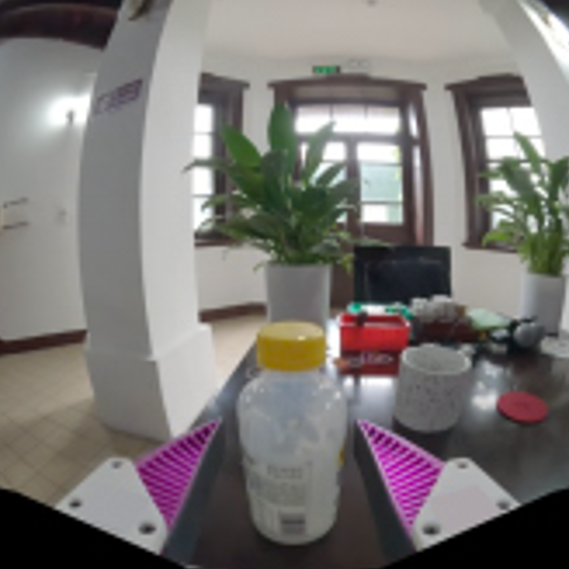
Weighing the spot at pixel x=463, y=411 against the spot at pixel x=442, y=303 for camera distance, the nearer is the spot at pixel x=463, y=411.
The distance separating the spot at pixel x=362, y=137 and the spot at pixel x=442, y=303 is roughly 3.45 m.
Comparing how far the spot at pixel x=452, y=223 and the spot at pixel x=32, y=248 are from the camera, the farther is the spot at pixel x=452, y=223.
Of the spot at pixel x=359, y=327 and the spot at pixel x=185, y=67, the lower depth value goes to the spot at pixel x=359, y=327.
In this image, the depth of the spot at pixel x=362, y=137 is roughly 3.43 m.
